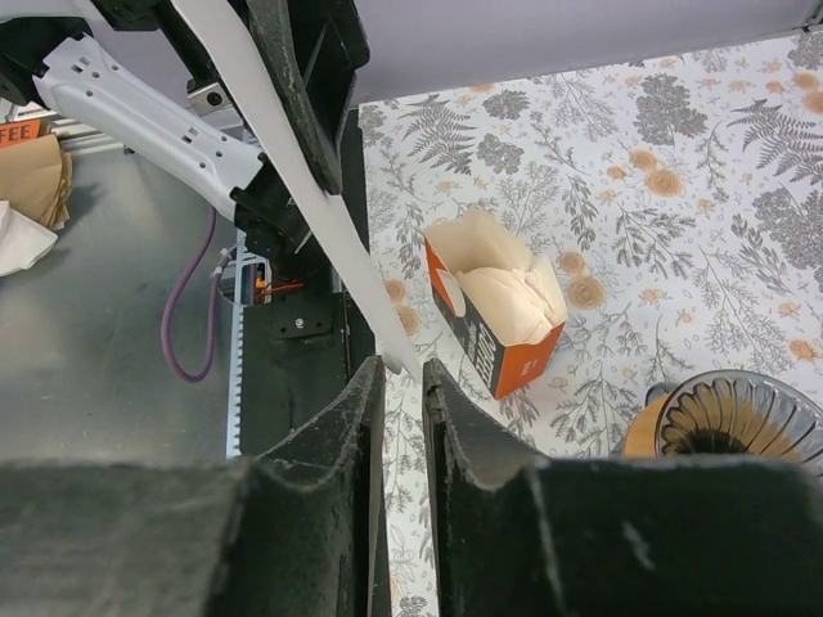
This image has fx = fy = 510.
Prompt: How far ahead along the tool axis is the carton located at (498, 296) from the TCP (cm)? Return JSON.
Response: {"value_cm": 20.7}

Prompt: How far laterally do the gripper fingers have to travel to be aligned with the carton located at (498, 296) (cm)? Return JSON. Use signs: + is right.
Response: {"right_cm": 8.3}

